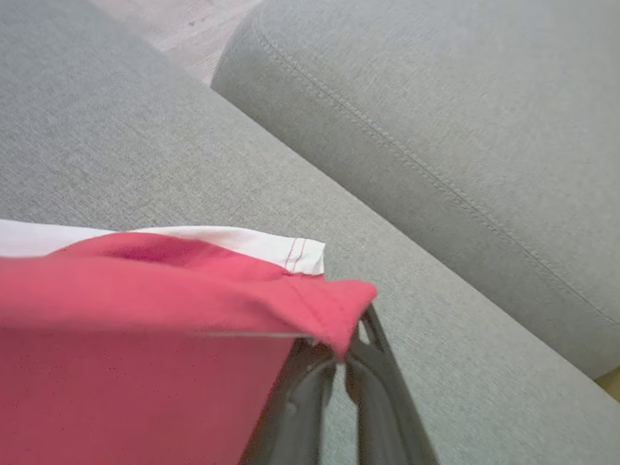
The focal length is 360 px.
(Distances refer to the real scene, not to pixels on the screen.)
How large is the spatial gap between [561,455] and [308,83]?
14.27 inches

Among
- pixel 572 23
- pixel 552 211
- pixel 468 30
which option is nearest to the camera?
pixel 552 211

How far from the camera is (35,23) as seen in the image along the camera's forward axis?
248 millimetres

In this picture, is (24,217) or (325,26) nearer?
(24,217)

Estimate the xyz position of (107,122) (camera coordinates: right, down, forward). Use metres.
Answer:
(-0.116, -0.063, 0.223)

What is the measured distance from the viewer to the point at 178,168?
221 mm

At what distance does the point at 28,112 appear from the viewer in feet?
0.689

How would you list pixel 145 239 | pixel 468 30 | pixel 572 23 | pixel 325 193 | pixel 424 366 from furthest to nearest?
pixel 572 23, pixel 468 30, pixel 325 193, pixel 424 366, pixel 145 239

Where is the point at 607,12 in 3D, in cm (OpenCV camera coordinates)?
(50.4, -37.5, 59.5)

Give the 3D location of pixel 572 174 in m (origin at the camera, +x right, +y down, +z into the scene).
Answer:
(0.271, -0.061, 0.359)

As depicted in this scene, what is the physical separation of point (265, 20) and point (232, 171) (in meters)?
0.228

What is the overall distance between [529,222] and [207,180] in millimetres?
292

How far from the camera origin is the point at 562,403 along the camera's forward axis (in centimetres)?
22.3

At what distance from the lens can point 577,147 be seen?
37.8 cm

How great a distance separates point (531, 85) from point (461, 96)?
104 mm

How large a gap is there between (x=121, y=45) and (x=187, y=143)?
3.62 inches

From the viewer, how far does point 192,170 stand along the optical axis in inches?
8.81

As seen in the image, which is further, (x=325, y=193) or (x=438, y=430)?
(x=325, y=193)

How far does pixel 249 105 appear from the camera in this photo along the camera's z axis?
1.284ft

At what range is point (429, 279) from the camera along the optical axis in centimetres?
24.1

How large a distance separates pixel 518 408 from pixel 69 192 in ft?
0.938

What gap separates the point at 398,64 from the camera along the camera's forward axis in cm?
36.5

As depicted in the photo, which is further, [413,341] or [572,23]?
[572,23]
